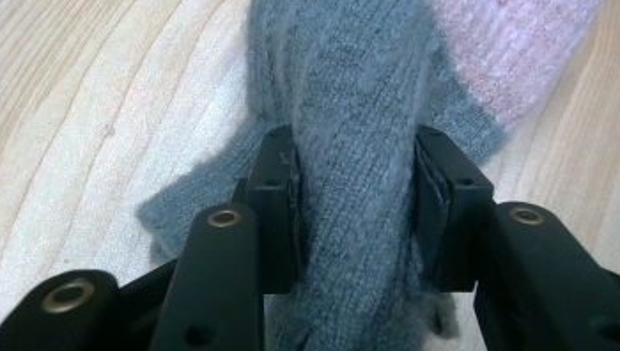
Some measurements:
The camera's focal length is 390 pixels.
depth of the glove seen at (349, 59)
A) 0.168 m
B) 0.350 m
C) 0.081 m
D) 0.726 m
C

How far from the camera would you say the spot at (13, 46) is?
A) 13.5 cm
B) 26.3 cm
A

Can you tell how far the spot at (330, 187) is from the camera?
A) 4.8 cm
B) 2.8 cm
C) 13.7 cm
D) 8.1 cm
D

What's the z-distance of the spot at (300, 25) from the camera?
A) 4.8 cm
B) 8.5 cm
B

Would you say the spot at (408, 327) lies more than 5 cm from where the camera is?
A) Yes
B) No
A

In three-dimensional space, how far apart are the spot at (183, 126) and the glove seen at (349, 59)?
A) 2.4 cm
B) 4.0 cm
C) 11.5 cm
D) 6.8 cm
D

